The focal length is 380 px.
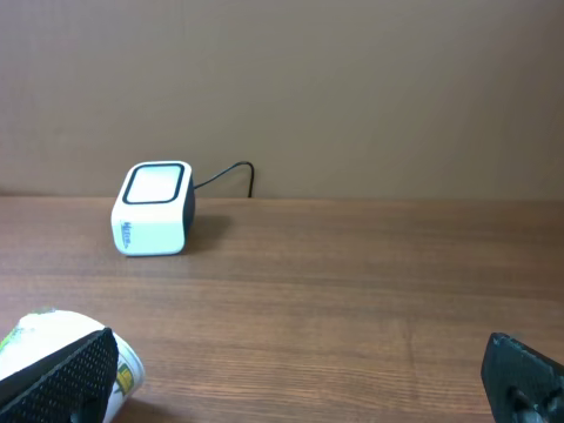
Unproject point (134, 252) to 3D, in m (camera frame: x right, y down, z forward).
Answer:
(-0.186, 0.051, 0.492)

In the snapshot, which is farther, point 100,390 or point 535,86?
point 535,86

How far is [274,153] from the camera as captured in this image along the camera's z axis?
60.9cm

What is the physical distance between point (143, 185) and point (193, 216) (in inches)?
3.21

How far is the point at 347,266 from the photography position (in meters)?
0.45

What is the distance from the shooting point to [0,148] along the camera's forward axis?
2.211 ft

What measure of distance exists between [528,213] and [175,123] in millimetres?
557

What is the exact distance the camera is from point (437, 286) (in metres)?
0.41

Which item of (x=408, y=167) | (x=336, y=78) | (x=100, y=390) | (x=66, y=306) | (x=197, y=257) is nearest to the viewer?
(x=100, y=390)

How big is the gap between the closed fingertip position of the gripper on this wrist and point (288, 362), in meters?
0.25

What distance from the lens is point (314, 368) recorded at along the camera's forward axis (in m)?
0.32

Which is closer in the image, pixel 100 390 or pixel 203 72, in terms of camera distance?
pixel 100 390

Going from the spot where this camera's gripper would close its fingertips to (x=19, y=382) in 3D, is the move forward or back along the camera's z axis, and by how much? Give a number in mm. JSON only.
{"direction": "back", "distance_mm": 26}

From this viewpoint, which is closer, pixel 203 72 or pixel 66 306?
pixel 66 306

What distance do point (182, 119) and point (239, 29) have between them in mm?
162

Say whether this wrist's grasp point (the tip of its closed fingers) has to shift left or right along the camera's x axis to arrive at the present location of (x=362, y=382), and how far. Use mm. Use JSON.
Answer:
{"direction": "right", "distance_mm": 61}

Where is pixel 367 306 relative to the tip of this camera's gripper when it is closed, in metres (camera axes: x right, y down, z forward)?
(0.083, 0.062, 0.292)

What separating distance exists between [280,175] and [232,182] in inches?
3.27

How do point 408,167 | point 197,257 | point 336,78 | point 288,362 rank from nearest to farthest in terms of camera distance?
point 288,362 < point 197,257 < point 336,78 < point 408,167

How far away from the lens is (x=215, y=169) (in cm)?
63.6

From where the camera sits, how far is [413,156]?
579 millimetres

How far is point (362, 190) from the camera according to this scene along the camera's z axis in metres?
0.62

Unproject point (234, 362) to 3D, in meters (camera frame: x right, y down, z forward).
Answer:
(-0.041, 0.131, 0.332)

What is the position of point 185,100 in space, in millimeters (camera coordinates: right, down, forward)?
(-148, -170, 590)

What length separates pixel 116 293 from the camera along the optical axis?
0.43 meters

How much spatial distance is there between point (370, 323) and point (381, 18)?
39.4 cm

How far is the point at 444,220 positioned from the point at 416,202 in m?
0.07
